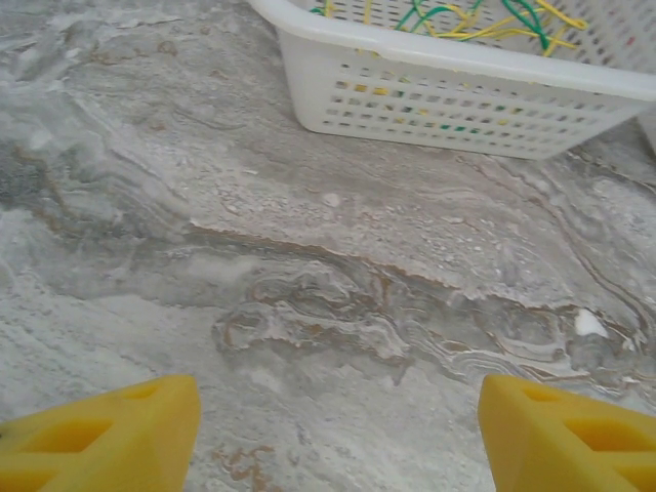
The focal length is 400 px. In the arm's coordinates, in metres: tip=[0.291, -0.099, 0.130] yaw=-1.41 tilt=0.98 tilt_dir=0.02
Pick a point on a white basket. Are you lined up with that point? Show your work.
White basket: at (363, 81)
Spot straight below the gripper: (290, 436)
Error right in the picture ≈ 0.021 m
Error up in the picture ≈ 0.163 m
Picture right, in the arm's axes = (cos(yaw), sin(yaw)) = (cos(-1.41), sin(-1.41)) = (0.160, -0.987)
Picture up, in the arm's axes = (-sin(yaw), cos(yaw)) = (0.987, 0.160)
Move = error right × picture right + error up × picture up = 0.021 × (0.160, -0.987) + 0.163 × (0.987, 0.160) = (0.164, 0.005) m
Target = tip + move = (0.291, -0.099) + (0.164, 0.005) = (0.455, -0.094) m
Distance to move = √(0.164² + 0.005²) = 0.164 m
Lined up (within 0.02 m)? 0.164 ≥ 0.02, so no
